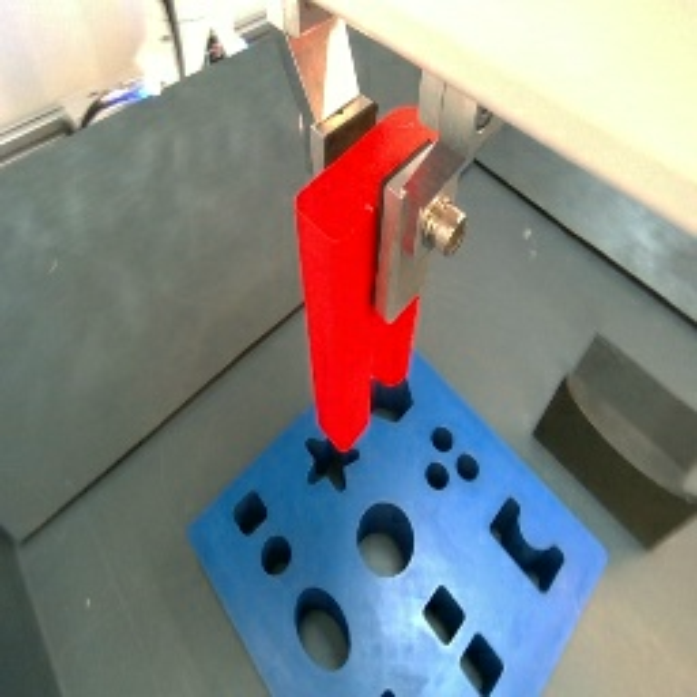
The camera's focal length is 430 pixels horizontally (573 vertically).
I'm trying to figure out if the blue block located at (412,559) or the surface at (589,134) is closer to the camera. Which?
Should be the surface at (589,134).
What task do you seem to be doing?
I seem to be fitting a held piece into a matching hole in a board.
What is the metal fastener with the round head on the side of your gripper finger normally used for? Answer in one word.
Fastening
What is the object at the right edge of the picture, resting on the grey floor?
It is a dark grey block with a curved side.
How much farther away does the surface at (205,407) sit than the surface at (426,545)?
By about 4.4 inches.
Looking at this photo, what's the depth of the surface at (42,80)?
I'd say 27.3 inches.
